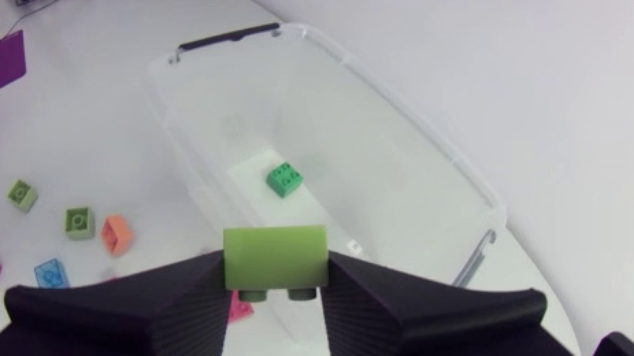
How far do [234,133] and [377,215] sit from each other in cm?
18.9

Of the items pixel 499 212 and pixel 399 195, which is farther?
pixel 399 195

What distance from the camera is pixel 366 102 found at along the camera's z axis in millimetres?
277

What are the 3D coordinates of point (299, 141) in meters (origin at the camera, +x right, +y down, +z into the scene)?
(-0.021, -0.044, 0.375)

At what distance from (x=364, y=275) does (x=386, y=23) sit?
531 mm

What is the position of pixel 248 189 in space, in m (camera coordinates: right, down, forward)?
(-0.084, 0.014, 0.378)

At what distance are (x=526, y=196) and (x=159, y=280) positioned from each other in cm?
54.8

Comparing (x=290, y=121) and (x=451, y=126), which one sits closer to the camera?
(x=290, y=121)

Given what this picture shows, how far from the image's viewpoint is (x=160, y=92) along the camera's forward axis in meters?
0.213

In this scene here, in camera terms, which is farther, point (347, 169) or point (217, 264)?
point (347, 169)

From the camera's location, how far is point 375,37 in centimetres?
52.8

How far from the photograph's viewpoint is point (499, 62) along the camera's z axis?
389 mm

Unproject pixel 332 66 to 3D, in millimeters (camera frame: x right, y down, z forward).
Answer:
(16, -109, 292)

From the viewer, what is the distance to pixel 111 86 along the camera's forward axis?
0.410 meters

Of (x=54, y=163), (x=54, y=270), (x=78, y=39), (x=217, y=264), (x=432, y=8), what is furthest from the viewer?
(x=78, y=39)

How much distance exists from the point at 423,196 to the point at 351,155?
0.085m

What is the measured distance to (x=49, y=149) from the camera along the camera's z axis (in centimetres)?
31.5

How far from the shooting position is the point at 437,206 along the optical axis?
0.889 feet

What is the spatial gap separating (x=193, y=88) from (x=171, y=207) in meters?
0.146

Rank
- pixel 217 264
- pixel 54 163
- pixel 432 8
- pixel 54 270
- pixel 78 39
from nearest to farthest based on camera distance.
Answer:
1. pixel 217 264
2. pixel 54 270
3. pixel 54 163
4. pixel 432 8
5. pixel 78 39

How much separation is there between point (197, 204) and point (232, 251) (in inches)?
10.81

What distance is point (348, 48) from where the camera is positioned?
22.90 inches

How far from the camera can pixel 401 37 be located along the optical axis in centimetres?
49.1
